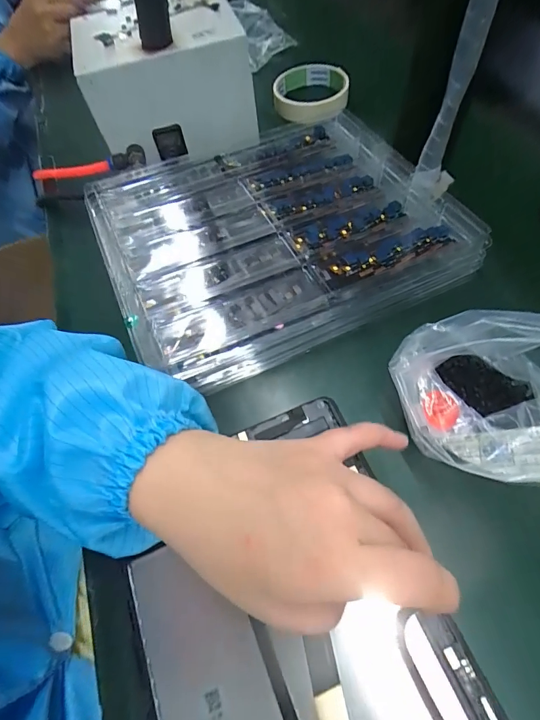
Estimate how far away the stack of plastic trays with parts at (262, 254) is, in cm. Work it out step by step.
Endpoints: (130, 343), (485, 224)
Physical span ≈ 32.6 cm
Span in the image = √((485 - 130)² + (343 - 224)²) = 374 px
Focal length ≈ 390 px
Depth = focal length × physical span / span in the image = 390 × 32.6 / 374 = 34.0 cm
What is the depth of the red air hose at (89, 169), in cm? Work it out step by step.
Endpoints: (34, 179), (144, 153)
Physical span ≈ 12.2 cm
Span in the image = √((144 - 34)² + (179 - 153)²) = 113 px
Depth = focal length × physical span / span in the image = 390 × 12.2 / 113 = 42.1 cm
